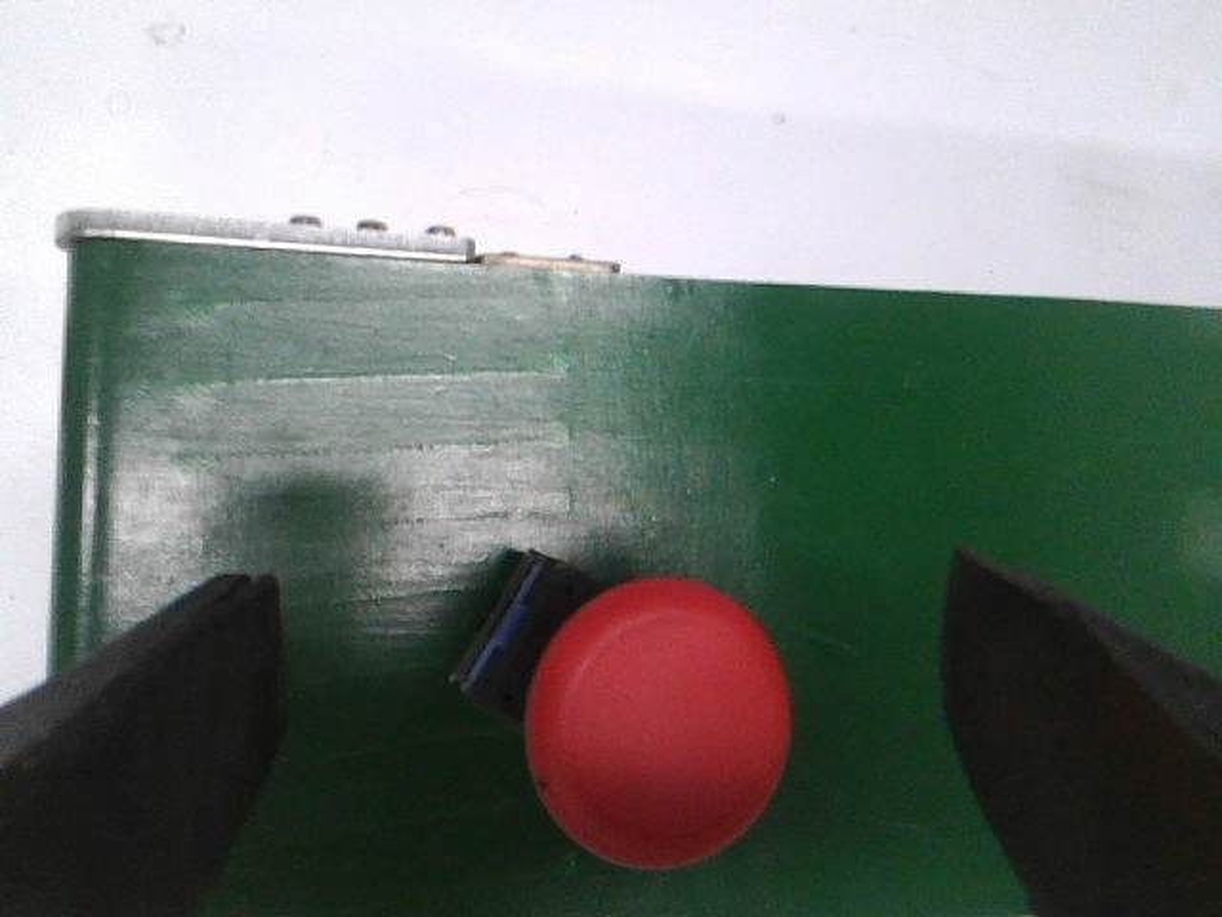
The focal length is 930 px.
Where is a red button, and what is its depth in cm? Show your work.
Position in the image: (659, 721)
Edge pixels: (526, 723), (793, 723)
Size in the image = 793 - 526 = 267 px
Actual size ~ 4.2 cm
Depth = focal length * actual size / size in the image = 930 * 4.2 / 267 = 14.6 cm
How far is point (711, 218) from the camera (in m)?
0.296
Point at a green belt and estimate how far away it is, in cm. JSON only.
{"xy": [802, 423], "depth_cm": 21.9}
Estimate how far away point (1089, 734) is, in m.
0.088
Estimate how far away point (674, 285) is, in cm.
21.4
